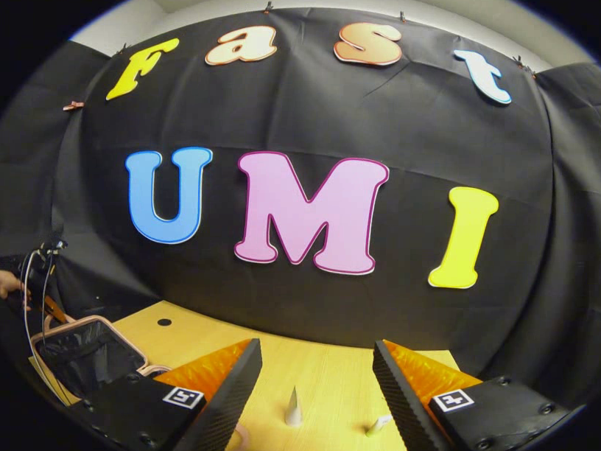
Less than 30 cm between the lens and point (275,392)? no
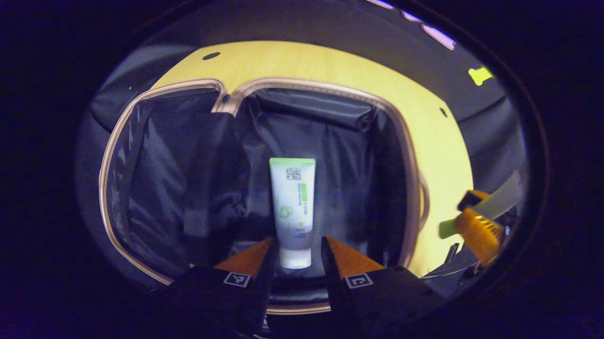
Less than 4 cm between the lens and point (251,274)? no
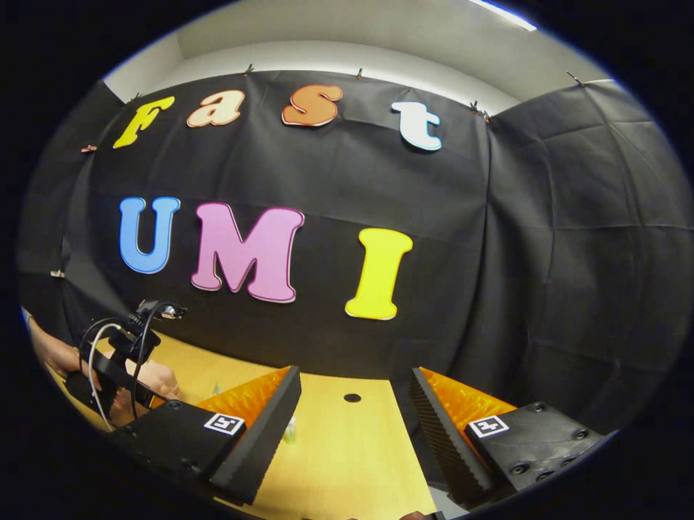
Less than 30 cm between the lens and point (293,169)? no
